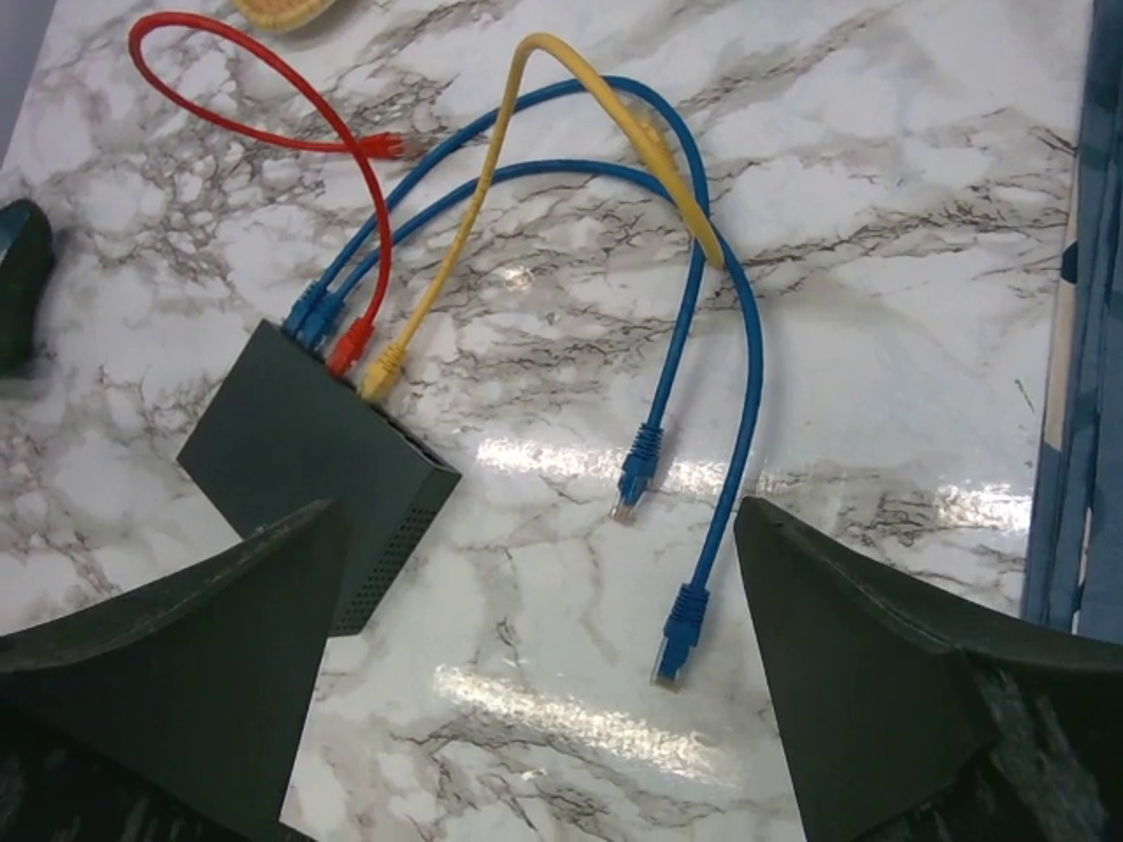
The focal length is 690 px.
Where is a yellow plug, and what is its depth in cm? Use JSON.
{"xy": [383, 372], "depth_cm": 35.7}
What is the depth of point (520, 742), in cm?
30.1
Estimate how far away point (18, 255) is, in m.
0.515
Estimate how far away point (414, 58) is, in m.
0.422
